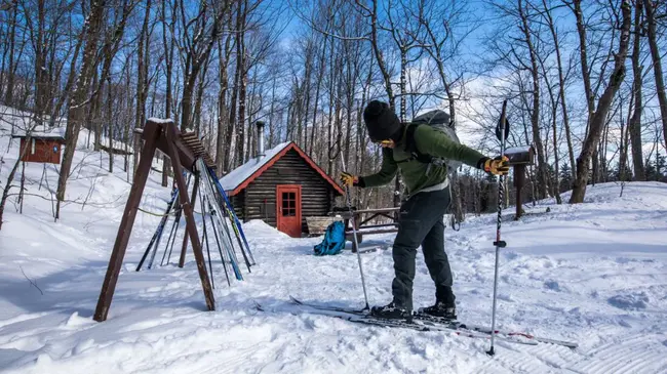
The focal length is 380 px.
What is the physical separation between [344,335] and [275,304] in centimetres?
110

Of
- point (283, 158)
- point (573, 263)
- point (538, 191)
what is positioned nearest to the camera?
point (573, 263)

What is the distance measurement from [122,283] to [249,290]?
68.3 inches

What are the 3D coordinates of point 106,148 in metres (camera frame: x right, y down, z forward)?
(-17.74, -3.04, 29.62)

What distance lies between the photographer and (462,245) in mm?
7105

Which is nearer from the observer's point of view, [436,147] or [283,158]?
[436,147]

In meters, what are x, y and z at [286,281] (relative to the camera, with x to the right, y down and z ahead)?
(-0.62, 1.25, 5.02)

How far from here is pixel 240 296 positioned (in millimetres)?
4055

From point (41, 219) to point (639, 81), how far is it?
18717 millimetres

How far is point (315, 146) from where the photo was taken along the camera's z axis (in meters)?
33.5

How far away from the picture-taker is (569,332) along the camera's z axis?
2.88 meters

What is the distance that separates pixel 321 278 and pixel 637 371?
142 inches

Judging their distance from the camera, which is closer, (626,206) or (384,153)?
(384,153)

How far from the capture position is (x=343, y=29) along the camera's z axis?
22906mm

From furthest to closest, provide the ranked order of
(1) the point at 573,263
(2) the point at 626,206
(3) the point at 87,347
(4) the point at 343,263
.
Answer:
(2) the point at 626,206
(4) the point at 343,263
(1) the point at 573,263
(3) the point at 87,347

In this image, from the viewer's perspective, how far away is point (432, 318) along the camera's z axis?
3.20 meters

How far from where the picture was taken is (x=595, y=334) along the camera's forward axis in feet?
9.25

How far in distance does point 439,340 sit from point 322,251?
5.15 meters

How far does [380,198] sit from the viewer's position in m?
43.5

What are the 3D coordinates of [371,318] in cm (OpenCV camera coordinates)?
(32, 109, 316)

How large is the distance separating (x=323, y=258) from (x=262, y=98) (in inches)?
925

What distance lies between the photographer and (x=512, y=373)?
221 cm

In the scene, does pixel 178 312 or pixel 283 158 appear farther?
pixel 283 158
